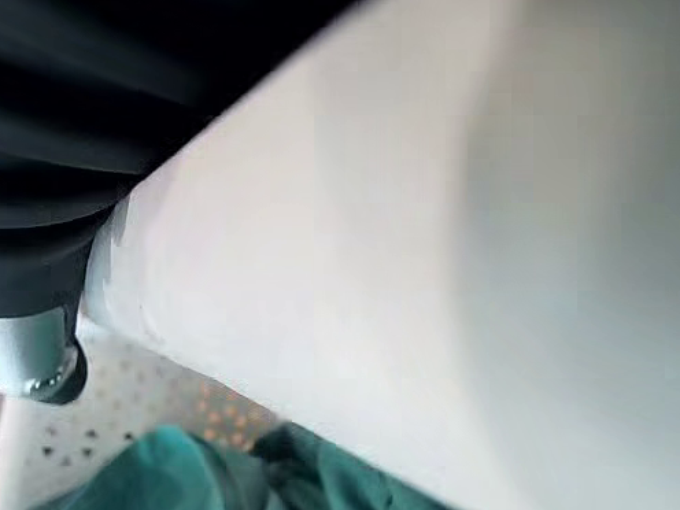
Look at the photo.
From where the picture was taken, the surface at (x=331, y=189) is about 1.7 in away.
The surface at (x=366, y=380) has a depth from the camera of 1.8 in.
The surface at (x=358, y=202) lies at roughly 1.7 in from the camera.
Measured point to point, the surface at (x=612, y=92) and the surface at (x=366, y=380) are 1.3 in apart.
The estimated depth of the surface at (x=575, y=422) from the camera is 1.3 in.
Along the camera's viewing axis, the surface at (x=475, y=503) is 1.5 in out.
The surface at (x=298, y=287) appears at a camera distance of 2.0 in.
